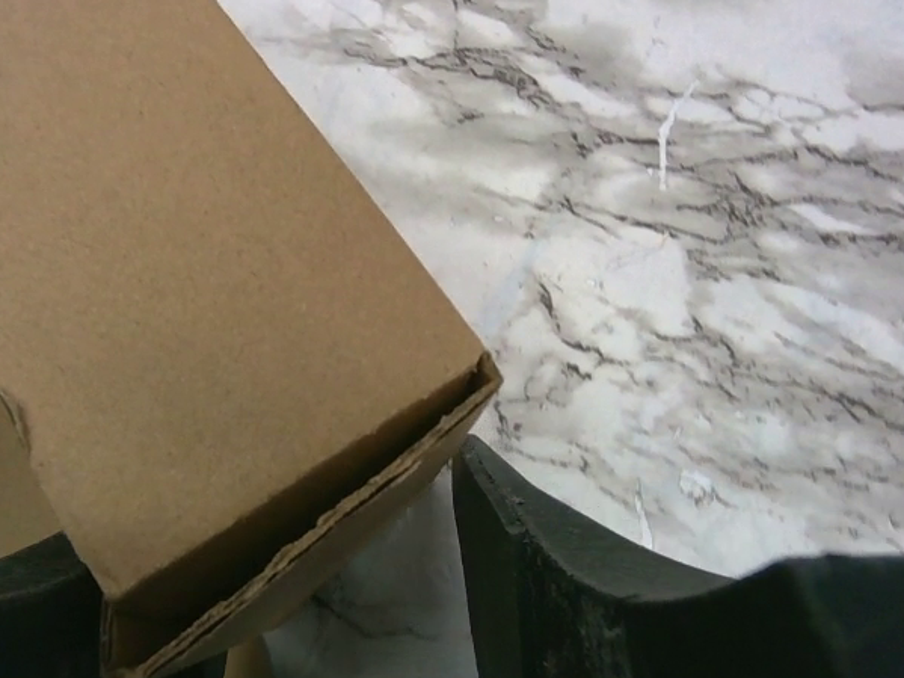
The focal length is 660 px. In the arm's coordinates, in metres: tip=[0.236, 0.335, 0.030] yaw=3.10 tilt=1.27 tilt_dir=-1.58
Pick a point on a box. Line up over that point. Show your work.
Box: pixel (206, 373)
Spot straight below the gripper: (349, 449)
Offset right in the picture ≈ -0.007 m
Offset up in the picture ≈ -0.010 m, after correcting for the viewing angle (in raw pixels, the point is above the landing spot)
Picture right, in the arm's axes = (cos(yaw), sin(yaw)) = (cos(3.10), sin(3.10)) = (-0.999, 0.042)
Picture up, in the arm's axes = (-sin(yaw), cos(yaw)) = (-0.042, -0.999)
Move = offset right × picture right + offset up × picture up = -0.007 × (-0.999, 0.042) + (-0.010) × (-0.042, -0.999) = (0.007, 0.010) m
Goal = tip + move = (0.236, 0.335) + (0.007, 0.010) = (0.243, 0.345) m
Distance to move = √(0.007² + 0.010²) = 0.012 m
Lined up already (within 0.02 m)? 0.012 < 0.02, so yes
